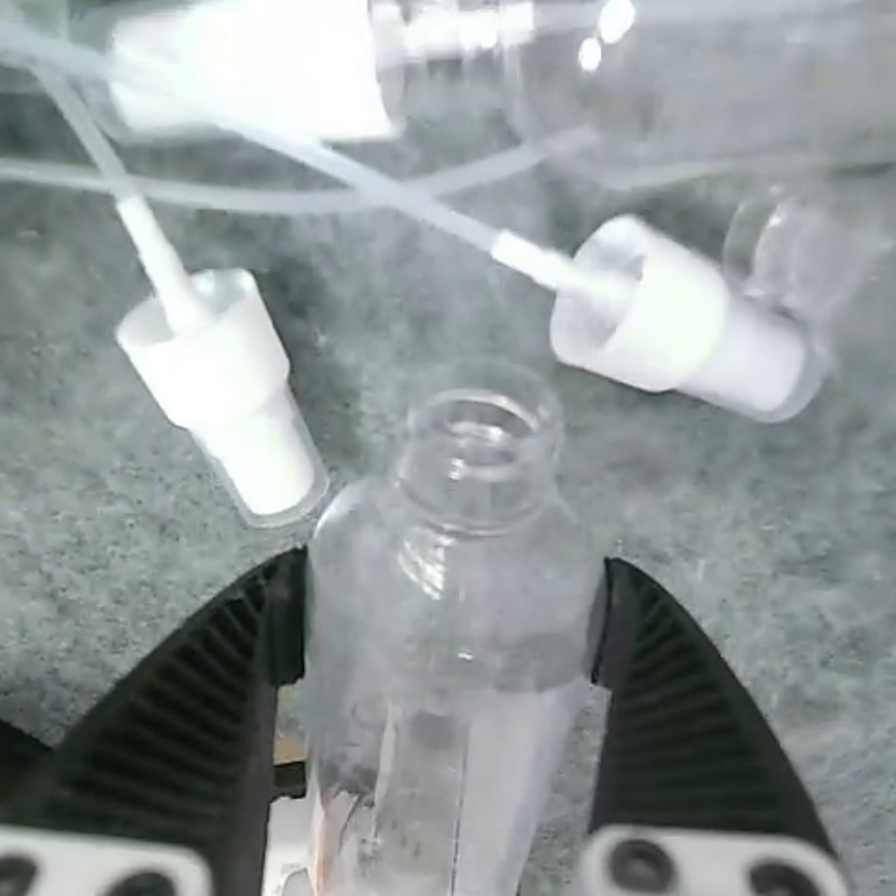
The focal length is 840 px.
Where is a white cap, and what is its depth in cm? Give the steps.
Location: (676, 331)
Opposite edges: (662, 390), (720, 275)
Size in pixels = sqrt((720 - 662)**2 + (390 - 275)**2) = 129 px
Physical size ~ 2.0 cm
Distance from the camera = focal length * physical size / size in pixels = 840 * 2.0 / 129 = 13.0 cm
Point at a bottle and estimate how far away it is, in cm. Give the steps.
Location: (452, 560)
Opposite edges: (309, 624), (592, 636)
Size in pixels = sqrt((592 - 309)**2 + (636 - 624)**2) = 283 px
Physical size ~ 4.1 cm
Distance from the camera = focal length * physical size / size in pixels = 840 * 4.1 / 283 = 12.2 cm
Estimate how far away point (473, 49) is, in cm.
11.5
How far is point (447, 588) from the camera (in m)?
0.116
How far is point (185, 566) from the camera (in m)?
0.179
